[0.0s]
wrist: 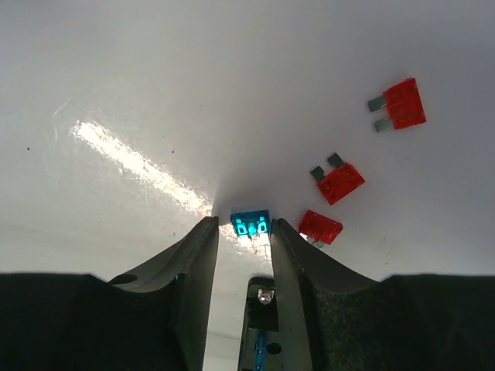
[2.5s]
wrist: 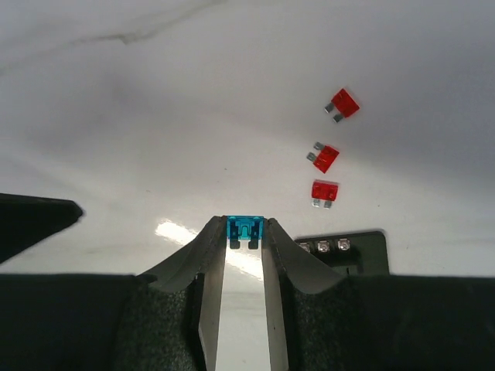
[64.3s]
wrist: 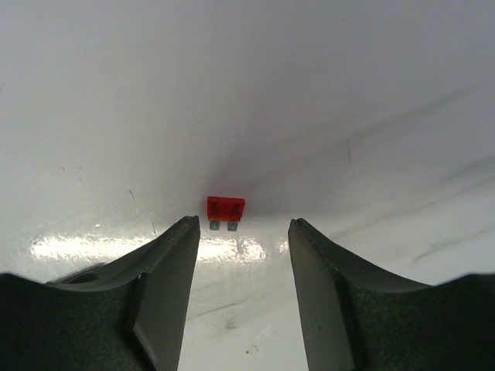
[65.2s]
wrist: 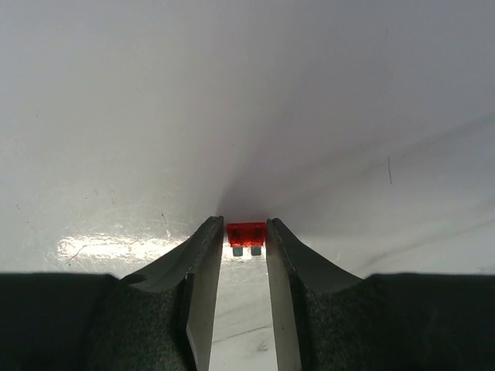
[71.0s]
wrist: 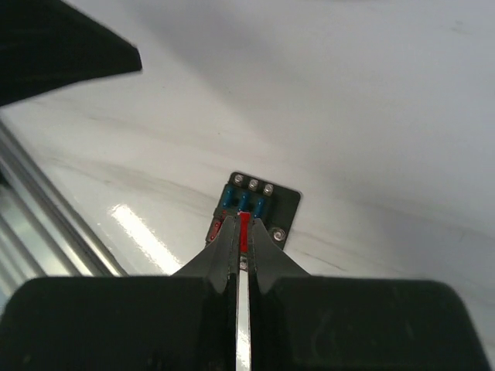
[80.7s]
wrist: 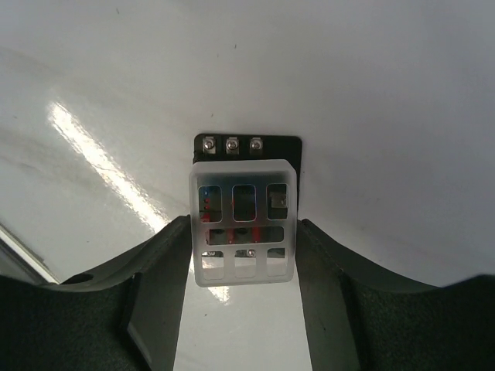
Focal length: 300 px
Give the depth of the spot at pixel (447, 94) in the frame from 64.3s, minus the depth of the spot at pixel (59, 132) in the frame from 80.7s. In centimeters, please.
-5 cm

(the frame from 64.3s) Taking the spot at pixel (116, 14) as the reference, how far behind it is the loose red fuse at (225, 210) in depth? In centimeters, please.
around 3 cm

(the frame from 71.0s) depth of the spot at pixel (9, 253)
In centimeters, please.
around 33 cm

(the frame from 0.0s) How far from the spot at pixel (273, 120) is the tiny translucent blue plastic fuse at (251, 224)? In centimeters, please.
around 5 cm

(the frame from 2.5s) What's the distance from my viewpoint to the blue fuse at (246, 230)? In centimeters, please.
around 14 cm

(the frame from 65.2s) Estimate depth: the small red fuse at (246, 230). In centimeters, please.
around 15 cm

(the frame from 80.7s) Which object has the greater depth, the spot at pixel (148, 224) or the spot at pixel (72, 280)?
the spot at pixel (148, 224)

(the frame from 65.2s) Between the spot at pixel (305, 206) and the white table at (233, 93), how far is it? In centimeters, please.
around 6 cm

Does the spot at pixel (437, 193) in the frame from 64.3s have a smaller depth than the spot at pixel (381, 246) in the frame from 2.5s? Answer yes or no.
yes

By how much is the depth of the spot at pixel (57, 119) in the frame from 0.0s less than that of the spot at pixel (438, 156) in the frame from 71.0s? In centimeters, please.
13 cm

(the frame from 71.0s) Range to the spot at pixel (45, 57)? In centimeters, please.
around 13 cm

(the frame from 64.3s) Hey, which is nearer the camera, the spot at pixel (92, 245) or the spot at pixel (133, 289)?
the spot at pixel (133, 289)

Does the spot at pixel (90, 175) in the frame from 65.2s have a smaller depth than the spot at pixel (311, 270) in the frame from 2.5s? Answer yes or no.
no

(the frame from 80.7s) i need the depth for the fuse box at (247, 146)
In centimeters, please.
around 20 cm

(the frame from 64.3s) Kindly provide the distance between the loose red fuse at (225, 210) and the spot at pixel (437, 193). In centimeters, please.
around 12 cm

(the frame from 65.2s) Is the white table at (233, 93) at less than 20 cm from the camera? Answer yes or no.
yes

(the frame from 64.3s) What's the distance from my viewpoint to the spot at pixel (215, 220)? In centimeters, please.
around 16 cm

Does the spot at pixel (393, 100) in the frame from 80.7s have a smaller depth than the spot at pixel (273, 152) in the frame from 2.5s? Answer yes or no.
yes

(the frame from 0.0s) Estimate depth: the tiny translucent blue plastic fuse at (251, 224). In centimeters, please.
around 15 cm

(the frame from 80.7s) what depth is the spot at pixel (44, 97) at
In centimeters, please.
around 19 cm

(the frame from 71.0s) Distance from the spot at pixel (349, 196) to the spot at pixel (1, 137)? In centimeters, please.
around 40 cm

